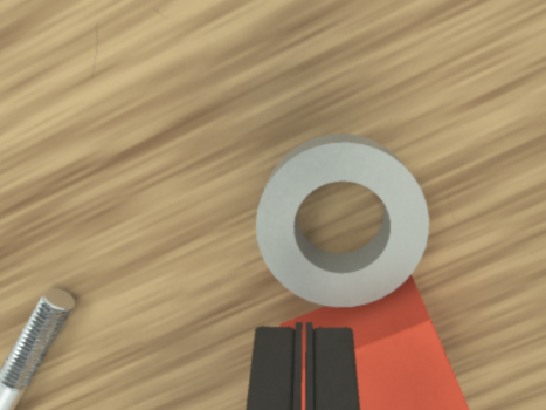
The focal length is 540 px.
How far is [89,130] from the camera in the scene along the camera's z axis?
196 millimetres

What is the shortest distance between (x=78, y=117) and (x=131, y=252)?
0.171 feet

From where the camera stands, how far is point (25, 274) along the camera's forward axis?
0.214 meters

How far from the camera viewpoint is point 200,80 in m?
0.188

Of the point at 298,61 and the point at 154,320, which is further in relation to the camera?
the point at 154,320

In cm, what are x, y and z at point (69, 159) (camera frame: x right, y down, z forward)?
(-7.3, -1.6, 20.0)

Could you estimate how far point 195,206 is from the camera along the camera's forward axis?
0.659ft

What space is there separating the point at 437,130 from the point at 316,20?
5.6cm

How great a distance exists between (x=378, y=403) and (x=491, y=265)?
0.221 ft

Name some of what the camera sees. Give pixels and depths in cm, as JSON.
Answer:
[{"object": "block", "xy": [394, 356], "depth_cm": 16.8}]

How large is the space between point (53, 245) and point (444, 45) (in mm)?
158

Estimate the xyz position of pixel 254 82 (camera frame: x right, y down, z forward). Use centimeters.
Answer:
(-0.6, -4.2, 18.7)

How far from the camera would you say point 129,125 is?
0.195m

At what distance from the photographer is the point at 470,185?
19.0 cm

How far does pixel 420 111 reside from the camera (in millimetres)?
185

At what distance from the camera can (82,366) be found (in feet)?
0.731
